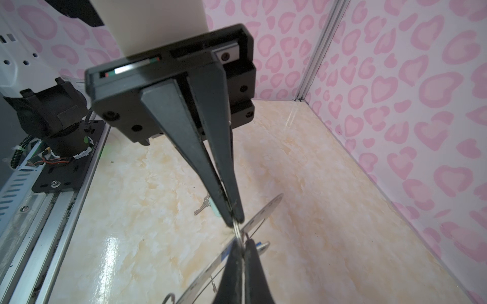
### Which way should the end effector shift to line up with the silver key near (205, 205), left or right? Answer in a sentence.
The side of the gripper that the silver key near (205, 205) is on is the left.

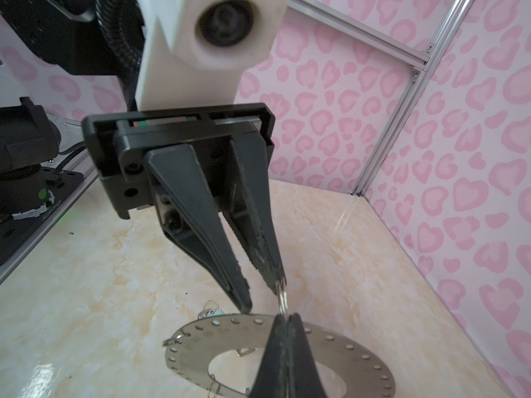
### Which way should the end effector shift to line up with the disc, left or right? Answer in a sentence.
The side of the gripper that the disc is on is the left.

